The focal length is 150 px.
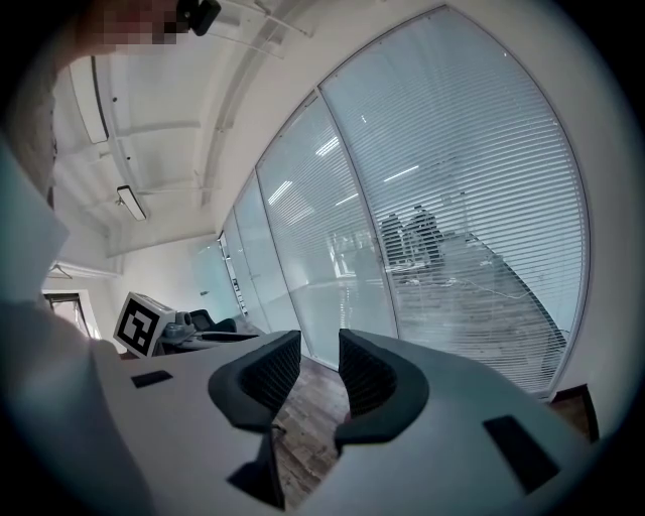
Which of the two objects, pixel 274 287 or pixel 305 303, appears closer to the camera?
pixel 305 303

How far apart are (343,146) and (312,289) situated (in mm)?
1126

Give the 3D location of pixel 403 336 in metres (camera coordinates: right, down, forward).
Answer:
(0.521, 0.509, 0.829)

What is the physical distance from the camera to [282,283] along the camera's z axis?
169.0 centimetres

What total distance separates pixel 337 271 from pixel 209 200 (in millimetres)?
4434

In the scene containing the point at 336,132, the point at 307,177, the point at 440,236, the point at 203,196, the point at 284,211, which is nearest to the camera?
the point at 440,236

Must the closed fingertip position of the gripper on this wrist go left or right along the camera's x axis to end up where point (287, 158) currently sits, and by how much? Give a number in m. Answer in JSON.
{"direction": "left", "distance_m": 0.283}

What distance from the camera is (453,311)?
0.617 meters

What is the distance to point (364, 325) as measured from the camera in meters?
1.024

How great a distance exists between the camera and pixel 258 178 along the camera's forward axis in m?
1.565

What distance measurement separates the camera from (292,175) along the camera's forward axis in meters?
1.177

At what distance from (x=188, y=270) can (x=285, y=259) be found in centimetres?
347.1

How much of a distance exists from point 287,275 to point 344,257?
77.7 centimetres

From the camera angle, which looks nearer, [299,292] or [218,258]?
[299,292]

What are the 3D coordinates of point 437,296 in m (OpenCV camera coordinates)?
(0.607, 0.214, 0.665)

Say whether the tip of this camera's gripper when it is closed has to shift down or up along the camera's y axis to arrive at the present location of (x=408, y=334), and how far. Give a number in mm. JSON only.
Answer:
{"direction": "down", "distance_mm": 432}

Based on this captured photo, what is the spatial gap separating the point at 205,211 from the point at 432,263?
508.2 centimetres

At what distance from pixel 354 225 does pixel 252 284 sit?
2.177 meters

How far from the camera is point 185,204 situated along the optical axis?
3.322 m

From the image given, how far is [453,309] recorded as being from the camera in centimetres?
61.5

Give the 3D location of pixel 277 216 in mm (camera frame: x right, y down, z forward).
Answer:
(-431, -393, 1451)

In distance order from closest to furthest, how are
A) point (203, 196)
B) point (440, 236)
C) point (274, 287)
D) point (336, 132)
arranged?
point (440, 236) → point (336, 132) → point (274, 287) → point (203, 196)

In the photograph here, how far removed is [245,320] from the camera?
11.711ft

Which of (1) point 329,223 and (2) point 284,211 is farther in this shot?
(2) point 284,211

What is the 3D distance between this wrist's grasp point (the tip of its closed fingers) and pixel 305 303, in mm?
1432

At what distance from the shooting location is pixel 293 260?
1428mm

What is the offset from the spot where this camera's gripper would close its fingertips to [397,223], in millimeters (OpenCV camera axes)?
(411, -225, 640)
